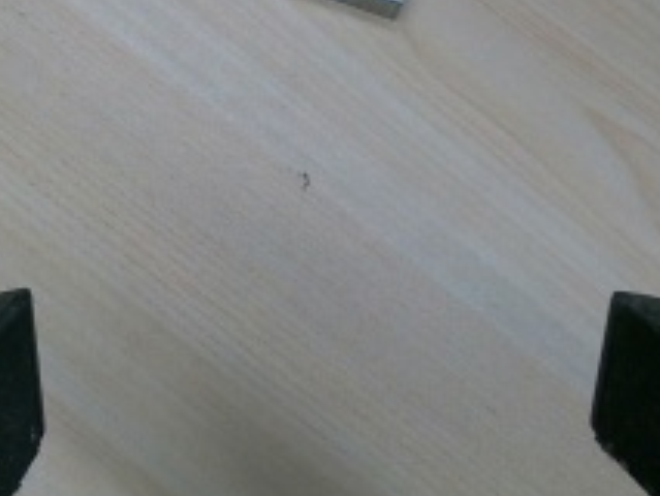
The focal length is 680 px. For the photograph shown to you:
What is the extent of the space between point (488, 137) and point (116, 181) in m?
0.100

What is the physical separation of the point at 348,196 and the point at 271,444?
6.6 centimetres

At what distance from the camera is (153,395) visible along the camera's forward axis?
15.4 centimetres

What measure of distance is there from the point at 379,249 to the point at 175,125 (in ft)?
0.203

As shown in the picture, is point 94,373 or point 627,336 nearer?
point 627,336

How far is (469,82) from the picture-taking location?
0.638 feet

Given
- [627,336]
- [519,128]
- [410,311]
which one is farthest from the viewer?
[519,128]

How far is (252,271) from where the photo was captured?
6.59 inches

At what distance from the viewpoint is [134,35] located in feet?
0.585

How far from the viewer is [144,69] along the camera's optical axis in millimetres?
176

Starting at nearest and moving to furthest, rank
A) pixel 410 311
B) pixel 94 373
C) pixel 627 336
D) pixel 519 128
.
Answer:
1. pixel 627 336
2. pixel 94 373
3. pixel 410 311
4. pixel 519 128

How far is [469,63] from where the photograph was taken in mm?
196

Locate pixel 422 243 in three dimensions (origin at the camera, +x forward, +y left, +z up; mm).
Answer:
(179, -23, 1)

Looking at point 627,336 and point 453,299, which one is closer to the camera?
point 627,336

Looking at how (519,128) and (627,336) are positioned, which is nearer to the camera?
(627,336)

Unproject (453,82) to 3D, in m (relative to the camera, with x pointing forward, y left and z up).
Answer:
(0.194, -0.034, 0.046)

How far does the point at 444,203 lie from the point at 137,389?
92mm

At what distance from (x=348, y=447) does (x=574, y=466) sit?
2.26 inches

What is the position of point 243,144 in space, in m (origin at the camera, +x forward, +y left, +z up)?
(0.176, 0.023, 0.027)

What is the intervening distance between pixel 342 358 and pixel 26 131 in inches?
3.85

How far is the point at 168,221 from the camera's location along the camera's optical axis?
166 millimetres

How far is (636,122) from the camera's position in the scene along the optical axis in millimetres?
202

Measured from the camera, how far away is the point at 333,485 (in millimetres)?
158
